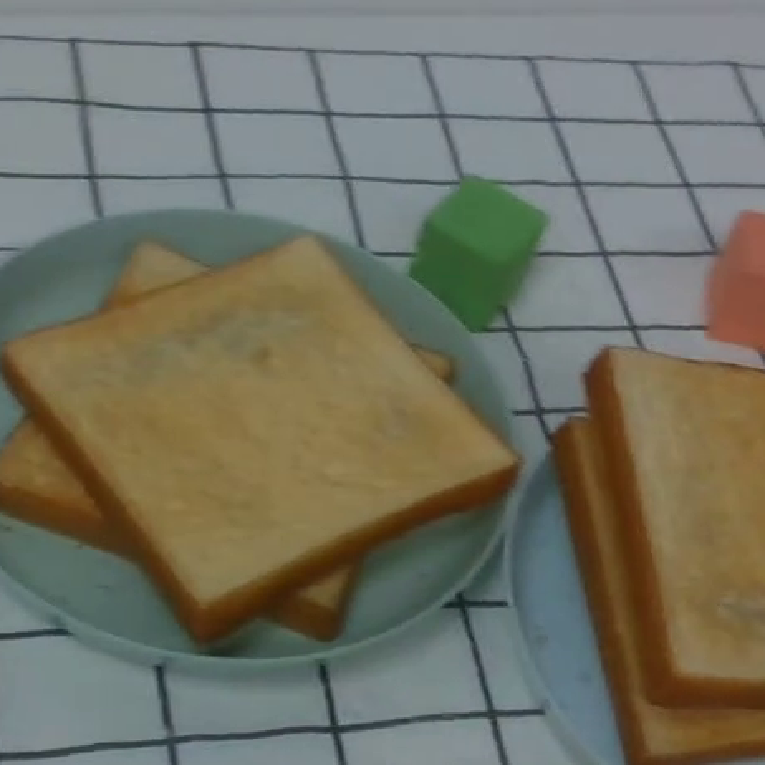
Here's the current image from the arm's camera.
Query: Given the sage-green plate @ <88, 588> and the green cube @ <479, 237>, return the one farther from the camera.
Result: Between the sage-green plate @ <88, 588> and the green cube @ <479, 237>, the one lying at greater depth is the green cube.
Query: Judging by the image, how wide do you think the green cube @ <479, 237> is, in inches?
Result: The breadth of the green cube @ <479, 237> is about 1.6 inches.
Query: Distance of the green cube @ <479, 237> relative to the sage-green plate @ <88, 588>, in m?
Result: The sage-green plate @ <88, 588> and the green cube @ <479, 237> are 0.186 meters apart.
